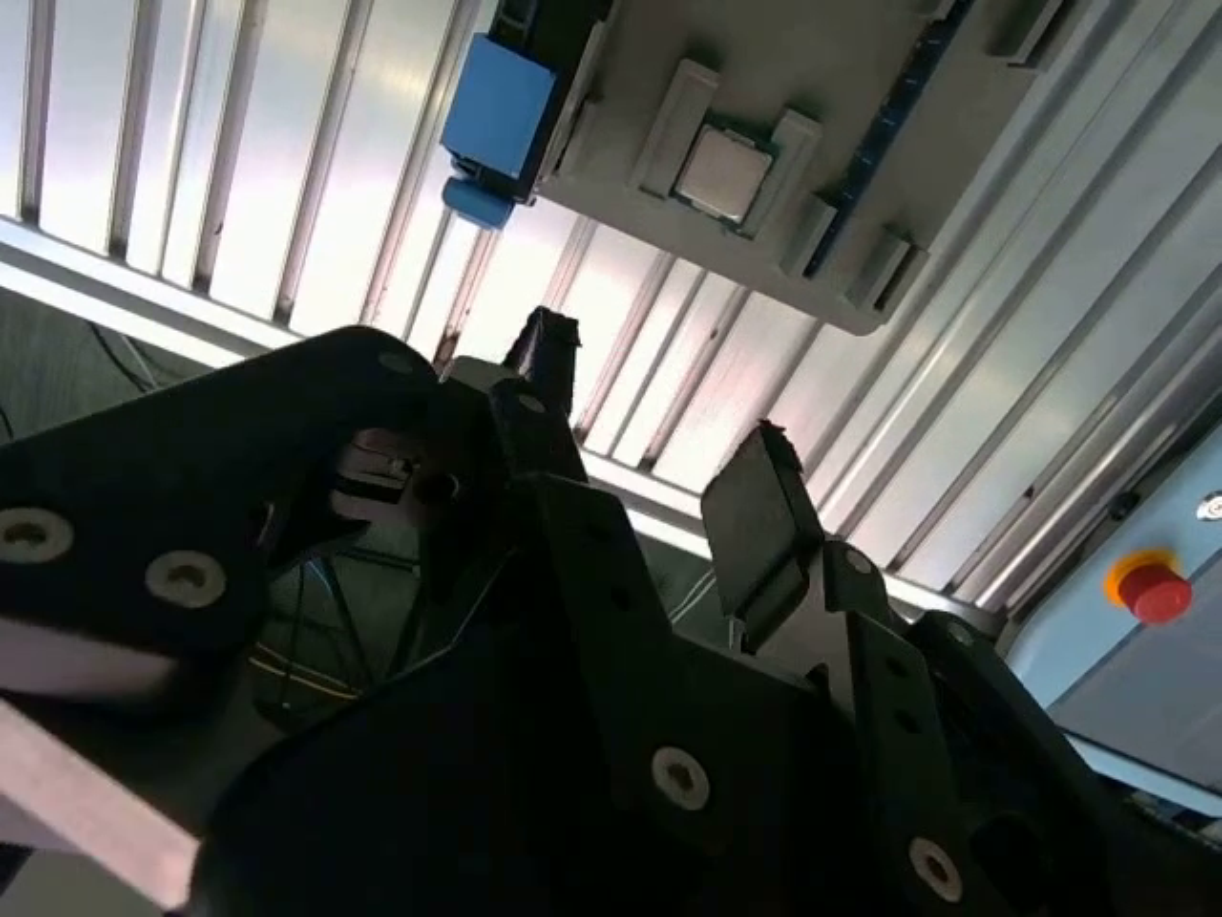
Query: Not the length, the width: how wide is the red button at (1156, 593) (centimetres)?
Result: 3.1
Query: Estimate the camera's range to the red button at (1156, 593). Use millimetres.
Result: 369
